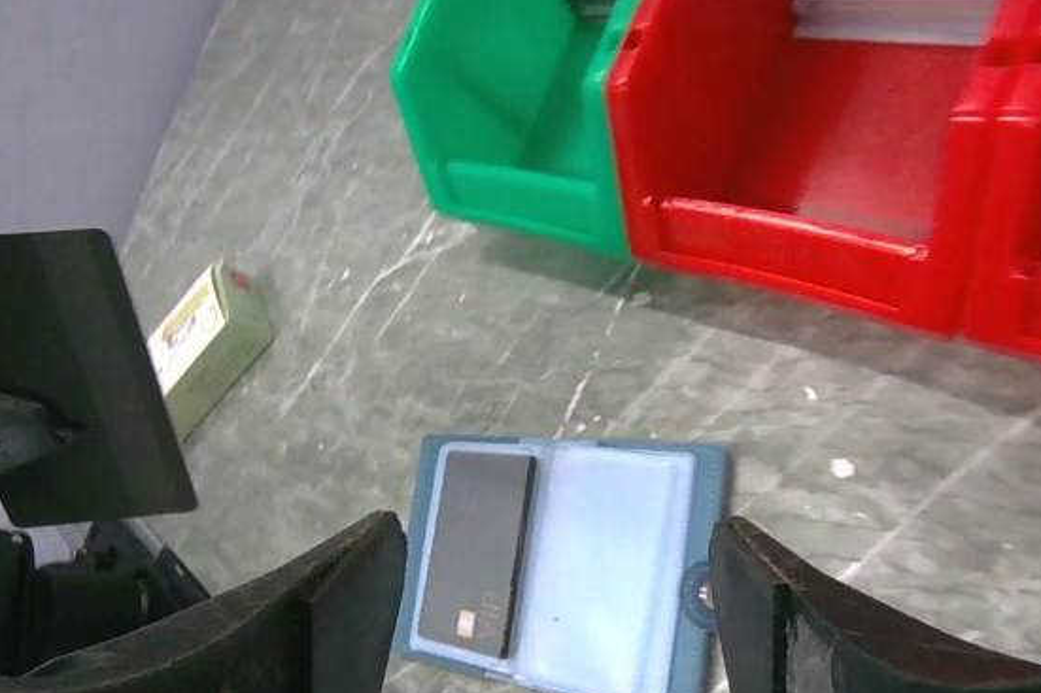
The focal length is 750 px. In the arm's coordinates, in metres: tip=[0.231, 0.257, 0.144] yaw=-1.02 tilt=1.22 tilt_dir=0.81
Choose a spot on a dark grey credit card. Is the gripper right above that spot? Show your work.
Dark grey credit card: at (467, 601)
Spot straight below the gripper: (796, 571)
Offset right in the picture ≈ -0.142 m
Offset up in the picture ≈ -0.008 m
Picture right, in the arm's axes = (cos(yaw), sin(yaw)) = (cos(-1.02), sin(-1.02)) = (0.523, -0.852)
Picture up, in the arm's axes = (-sin(yaw), cos(yaw)) = (0.852, 0.523)
Move = offset right × picture right + offset up × picture up = -0.142 × (0.523, -0.852) + (-0.008) × (0.852, 0.523) = (-0.081, 0.117) m
New position = tip + move = (0.231, 0.257) + (-0.081, 0.117) = (0.150, 0.374) m
Distance to move = √((-0.081)² + 0.117²) = 0.142 m
Lined up (within 0.02 m)? 0.142 ≥ 0.02, so no
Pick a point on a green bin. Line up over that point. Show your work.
Green bin: at (501, 72)
Spot straight below the gripper: (796, 571)
Offset right in the picture ≈ -0.109 m
Offset up in the picture ≈ 0.230 m
Picture right, in the arm's axes = (cos(yaw), sin(yaw)) = (cos(-1.02), sin(-1.02)) = (0.523, -0.852)
Picture up, in the arm's axes = (-sin(yaw), cos(yaw)) = (0.852, 0.523)
Move = offset right × picture right + offset up × picture up = -0.109 × (0.523, -0.852) + 0.230 × (0.852, 0.523) = (0.139, 0.213) m
New position = tip + move = (0.231, 0.257) + (0.139, 0.213) = (0.370, 0.470) m
Distance to move = √(0.139² + 0.213²) = 0.254 m
Lined up already (within 0.02 m)? 0.254 ≥ 0.02, so no
